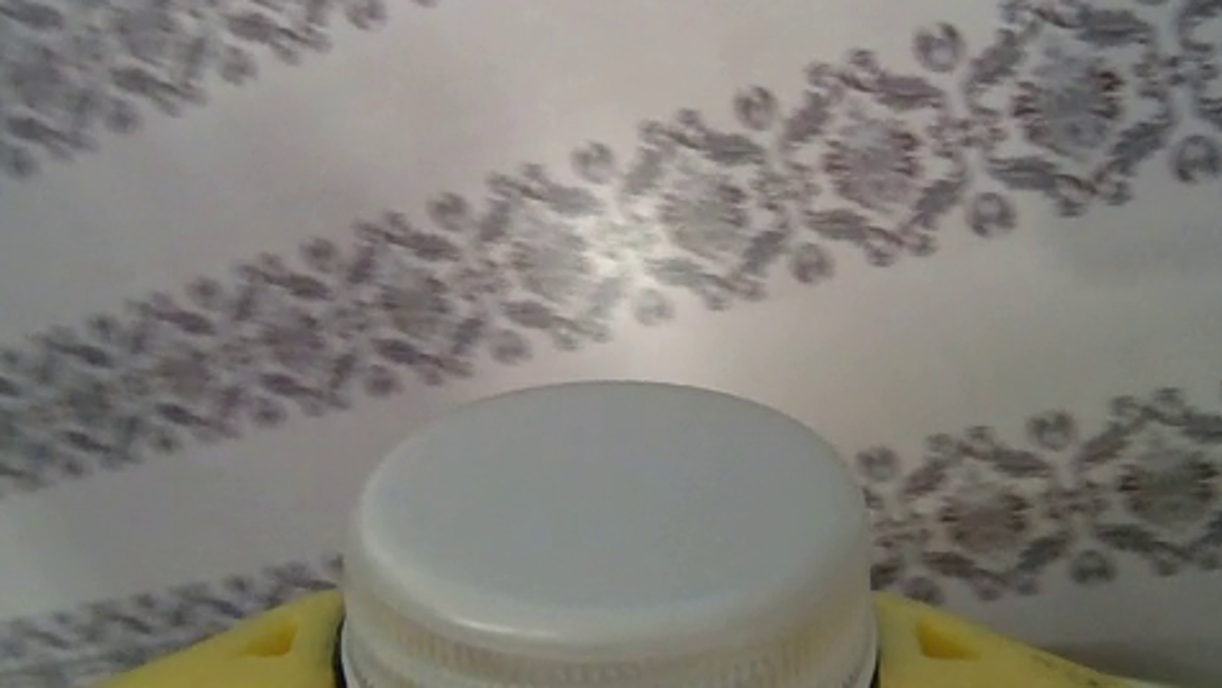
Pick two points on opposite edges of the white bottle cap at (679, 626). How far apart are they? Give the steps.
Actual size ≈ 4.0 cm
Edges: (347, 630), (873, 625)
Size in the image = √((873 − 347)² + (630 − 625)²) = 526 px
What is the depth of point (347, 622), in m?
0.080
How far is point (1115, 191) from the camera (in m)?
0.310
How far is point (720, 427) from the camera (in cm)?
9.0
